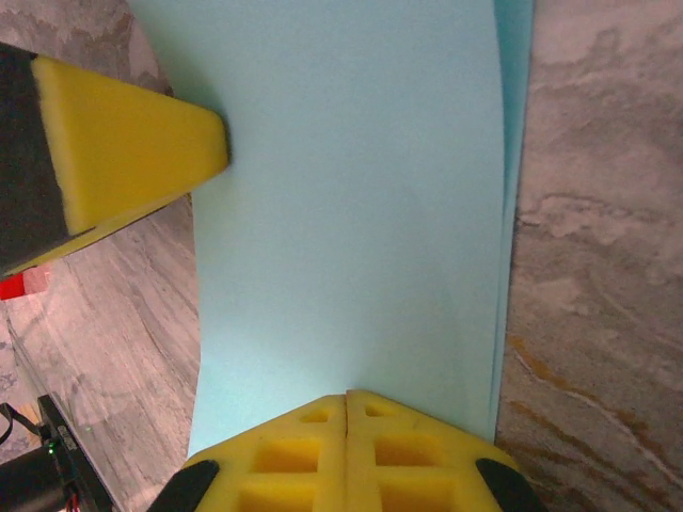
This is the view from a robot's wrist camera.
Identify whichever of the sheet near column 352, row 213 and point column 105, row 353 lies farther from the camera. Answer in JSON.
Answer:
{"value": "point column 105, row 353"}
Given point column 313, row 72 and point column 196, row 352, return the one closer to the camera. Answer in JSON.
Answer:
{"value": "point column 313, row 72"}
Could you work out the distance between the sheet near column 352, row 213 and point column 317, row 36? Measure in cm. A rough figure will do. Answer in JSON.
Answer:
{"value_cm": 3}
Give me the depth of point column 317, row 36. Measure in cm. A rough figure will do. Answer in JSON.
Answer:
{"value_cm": 8}
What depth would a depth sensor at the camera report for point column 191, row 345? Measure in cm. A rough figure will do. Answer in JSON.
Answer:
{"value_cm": 15}
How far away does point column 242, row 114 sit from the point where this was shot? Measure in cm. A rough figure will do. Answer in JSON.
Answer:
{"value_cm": 10}
